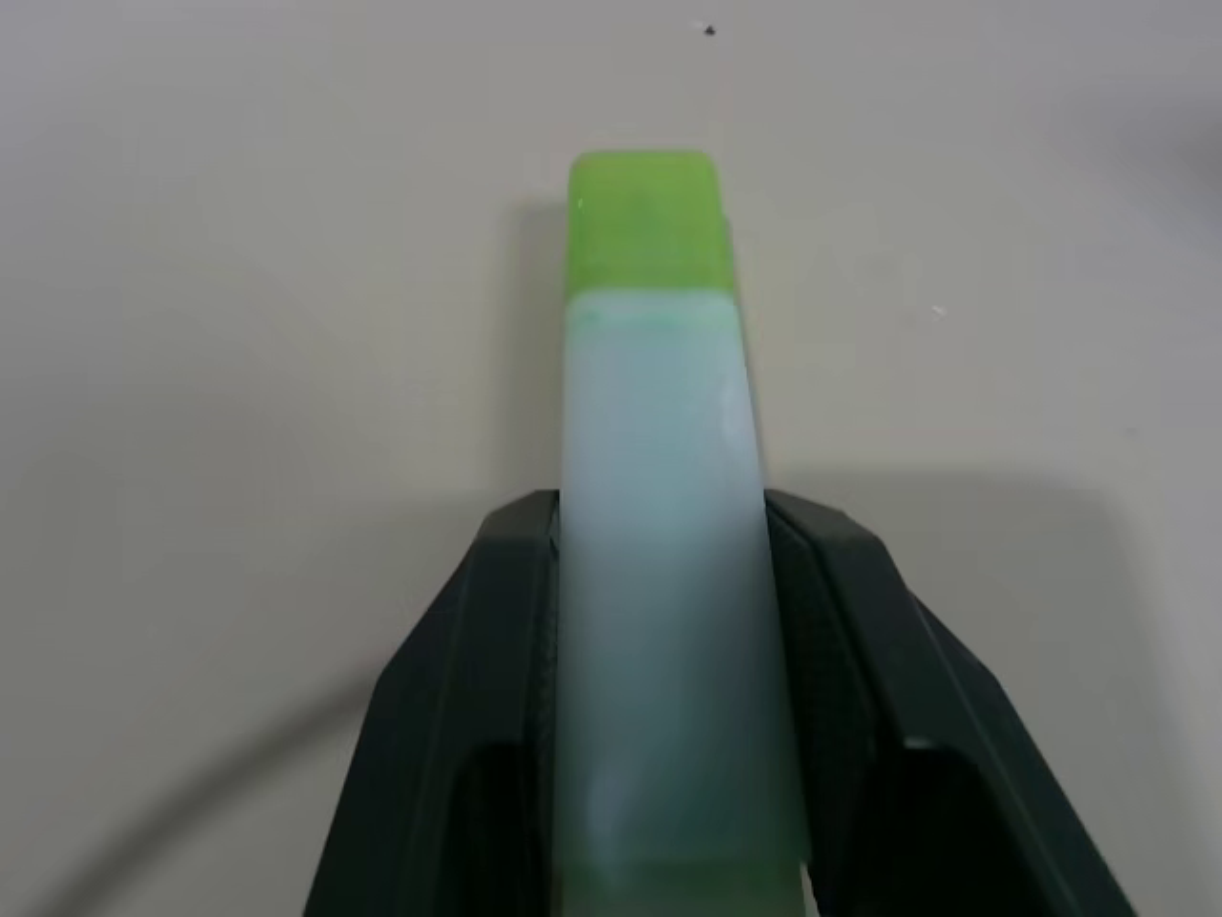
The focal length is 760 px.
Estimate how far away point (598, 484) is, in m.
0.09
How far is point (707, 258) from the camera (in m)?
0.11
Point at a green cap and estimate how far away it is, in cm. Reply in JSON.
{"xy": [646, 224], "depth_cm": 11.3}
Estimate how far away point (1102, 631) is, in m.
0.10
